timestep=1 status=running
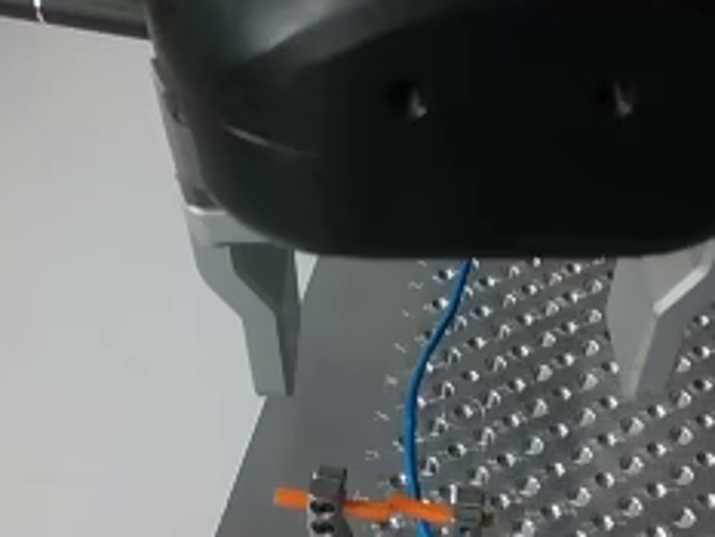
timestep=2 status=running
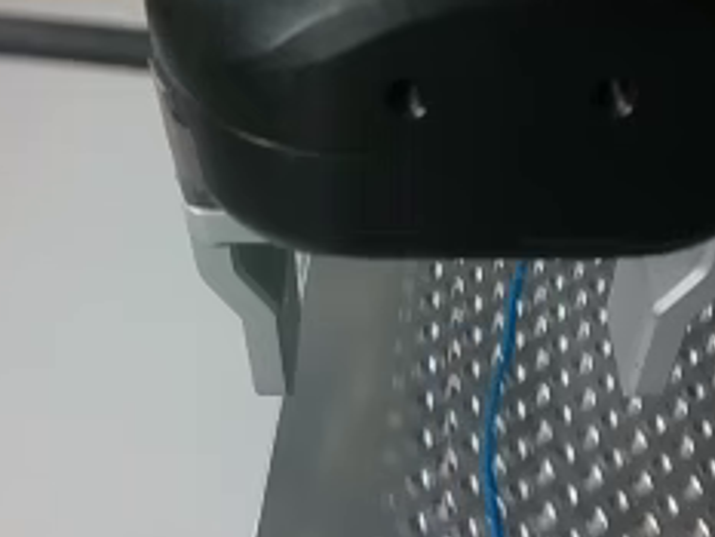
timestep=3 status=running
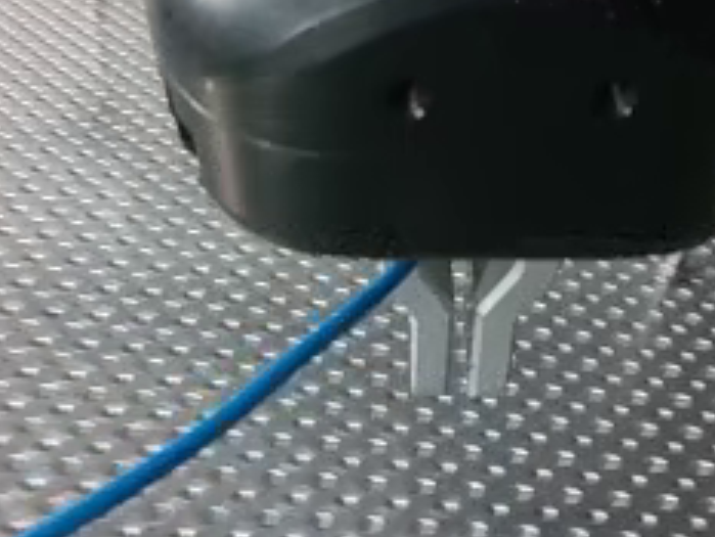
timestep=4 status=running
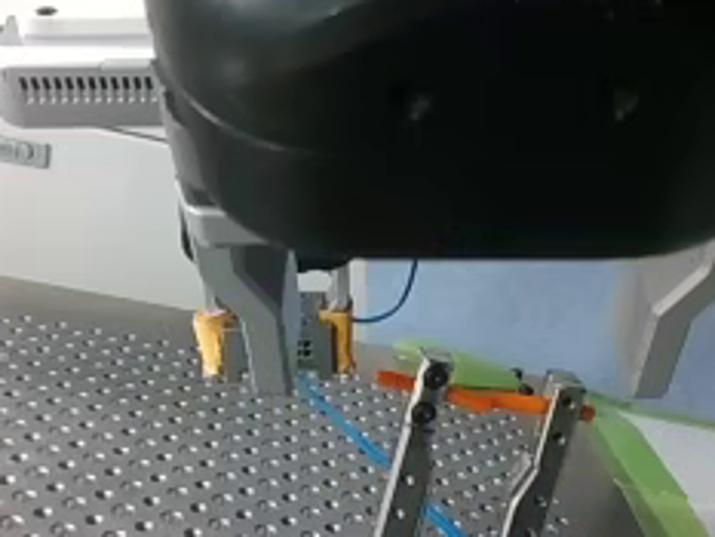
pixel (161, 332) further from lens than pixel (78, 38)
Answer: Yes.
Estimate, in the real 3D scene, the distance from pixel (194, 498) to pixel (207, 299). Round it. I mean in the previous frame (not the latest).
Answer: Somewhere around 0.12 meters.
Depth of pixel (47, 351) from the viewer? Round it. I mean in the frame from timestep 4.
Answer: About 0.53 meters.
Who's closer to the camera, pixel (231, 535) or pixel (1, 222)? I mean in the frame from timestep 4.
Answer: Pixel (231, 535) sits closer.
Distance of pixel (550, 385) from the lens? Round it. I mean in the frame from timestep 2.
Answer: Approximately 0.41 meters.
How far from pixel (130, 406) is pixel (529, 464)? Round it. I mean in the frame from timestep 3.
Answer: Just about 0.17 meters.
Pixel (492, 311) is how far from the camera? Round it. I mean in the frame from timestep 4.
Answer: It's about 0.80 meters away.
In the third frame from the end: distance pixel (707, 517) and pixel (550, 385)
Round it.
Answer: My estimate is 0.09 meters.
